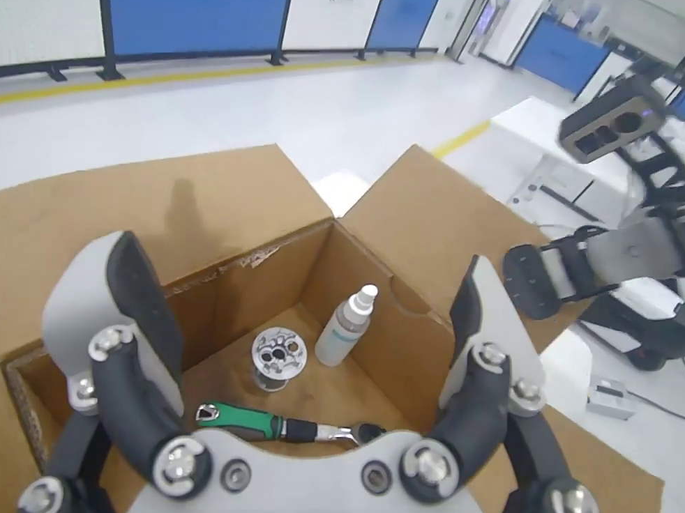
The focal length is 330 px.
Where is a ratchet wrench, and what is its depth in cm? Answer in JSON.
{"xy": [264, 425], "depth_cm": 32.8}
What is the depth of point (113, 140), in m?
1.64
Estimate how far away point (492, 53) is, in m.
5.07
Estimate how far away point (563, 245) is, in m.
0.25
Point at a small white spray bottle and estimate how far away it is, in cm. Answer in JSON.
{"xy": [343, 327], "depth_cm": 35.3}
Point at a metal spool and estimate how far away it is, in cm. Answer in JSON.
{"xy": [277, 356], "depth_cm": 35.2}
